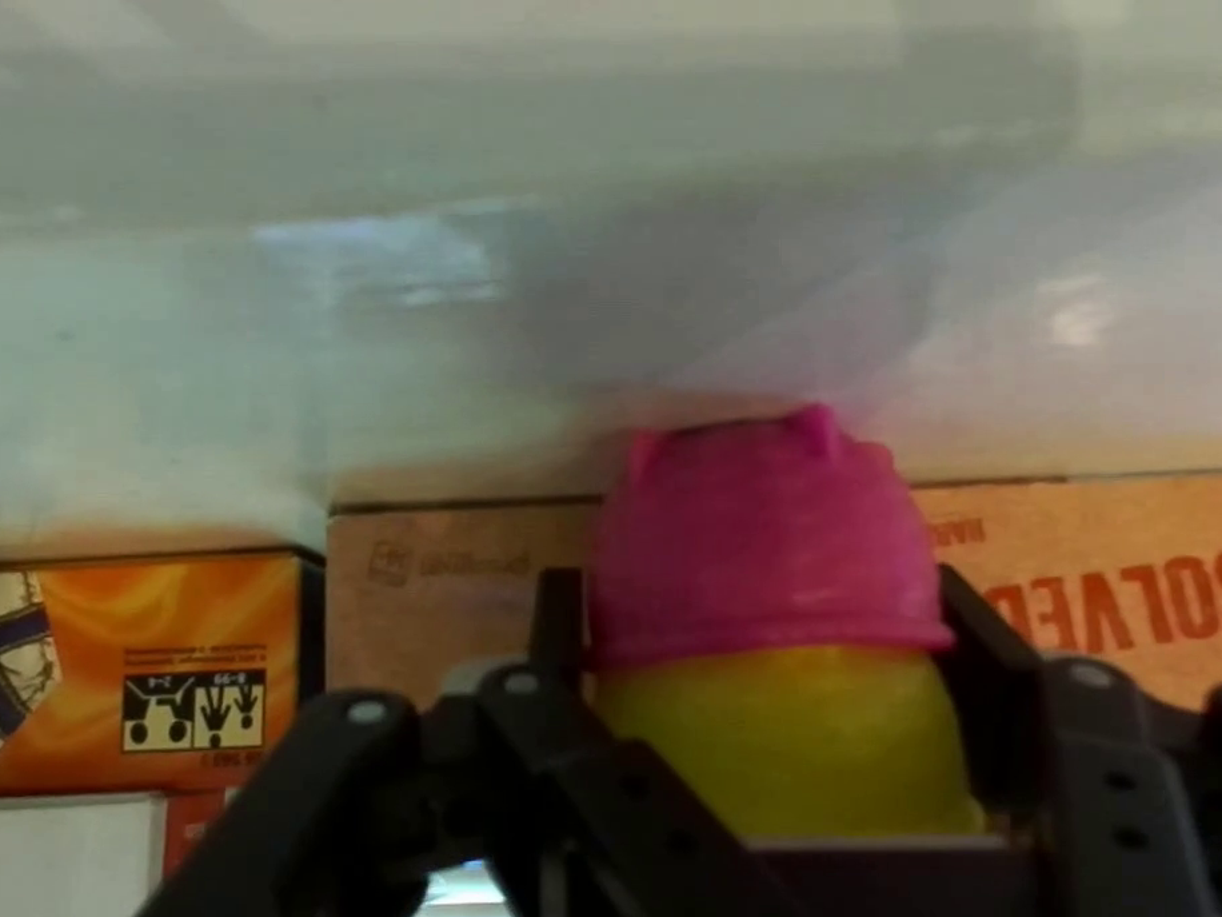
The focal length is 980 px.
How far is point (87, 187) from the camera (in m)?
0.088
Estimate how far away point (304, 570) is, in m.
0.230
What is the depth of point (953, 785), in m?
0.129
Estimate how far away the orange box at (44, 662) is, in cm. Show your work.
Physical span ≈ 5.1 cm
Edges: (41, 567), (49, 794)
Span in pixels = sqrt((49 - 41)^2 + (794 - 567)^2) = 227 px
Distance = focal length * physical span / span in pixels = 980 * 5.1 / 227 = 22.0 cm
